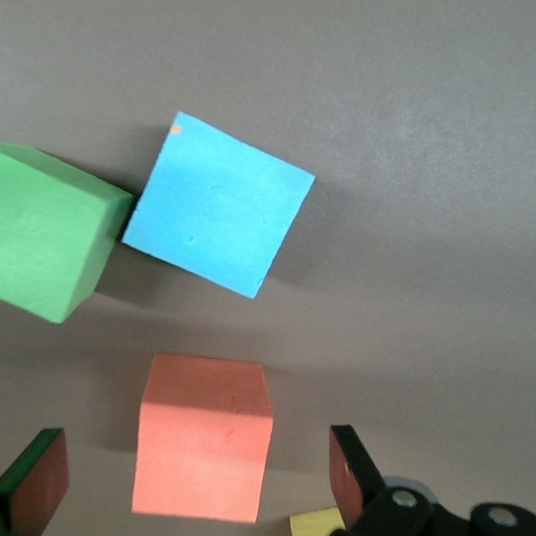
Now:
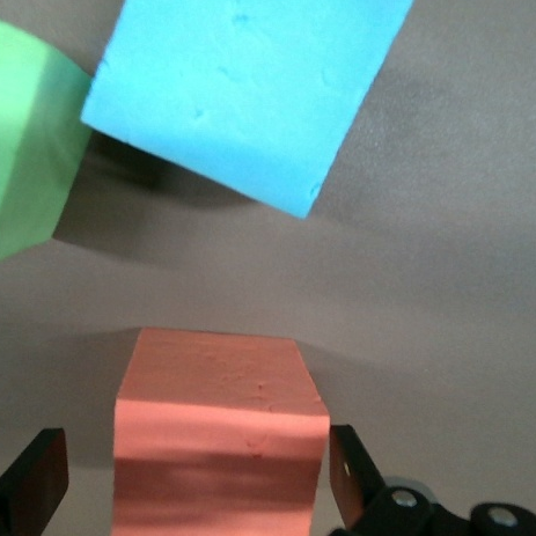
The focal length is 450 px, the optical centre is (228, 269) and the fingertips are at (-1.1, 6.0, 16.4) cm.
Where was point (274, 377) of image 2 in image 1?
[243, 391]
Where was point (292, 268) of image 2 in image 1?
[258, 314]
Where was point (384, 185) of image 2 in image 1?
[323, 259]
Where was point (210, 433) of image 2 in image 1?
[200, 426]
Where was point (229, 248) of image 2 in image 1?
[214, 301]
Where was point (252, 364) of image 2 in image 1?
[229, 381]
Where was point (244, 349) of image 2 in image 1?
[225, 370]
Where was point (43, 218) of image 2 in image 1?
[91, 283]
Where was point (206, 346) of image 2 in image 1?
[199, 368]
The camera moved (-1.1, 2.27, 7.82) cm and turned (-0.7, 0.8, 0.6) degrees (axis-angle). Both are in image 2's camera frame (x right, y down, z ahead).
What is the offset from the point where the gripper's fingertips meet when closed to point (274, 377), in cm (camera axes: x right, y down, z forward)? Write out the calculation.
Same point in image 1: (243, 391)
Lens distortion: small
Corrected for the turn = (243, 391) rotated by (0.7, -0.8, -0.6) degrees = (238, 385)
Disparity in x = 238 - 274 = -36 px
Pixels from centre = 238 - 228 = 10 px
Depth = (focal length * move right - pixels from centre * move ahead) / disparity = (450 * (-1.1) - 10 * 7.82) / (-36) = (-495 - 78.2) / (-36) = -573.2 / (-36) = 15.9 cm
Right of the camera = (x - centre x) * depth / focal length = (274 - 228) * 15.9 / 450 = 1.6 cm
Down from the camera = (y - centre y) * depth / focal length = (377 - 269) * 15.9 / 450 = 3.8 cm
Offset = (right, down, depth) - fingertips = (1.6, 3.8, 15.9) - (-1.1, 6.0, 16.4) = (2.7, -2.2, -0.5) cm
Between the fingers? no
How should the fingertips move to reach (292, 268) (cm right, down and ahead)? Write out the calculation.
Same point in image 1: (258, 314)
Lens distortion: small
Corrected for the turn = (258, 314) rotated by (0.7, -0.8, -0.6) degrees = (252, 308)
Disparity in x = 252 - 292 = -40 px
Pixels from centre = 252 - 228 = 24 px
Depth = (focal length * move right - pixels from centre * move ahead) / disparity = (450 * (-1.1) - 24 * 7.82) / (-40) = (-495 - 187.68) / (-40) = -682.68 / (-40) = 17.1 cm
Right of the camera = (x - centre x) * depth / focal length = (292 - 228) * 17.1 / 450 = 2.4 cm
Down from the camera = (y - centre y) * depth / focal length = (268 - 269) * 17.1 / 450 = 0.0 cm
Offset = (right, down, depth) - fingertips = (2.4, 0.0, 17.1) - (-1.1, 6.0, 16.4) = (3.5, -6.0, 0.7) cm
Between the fingers? no
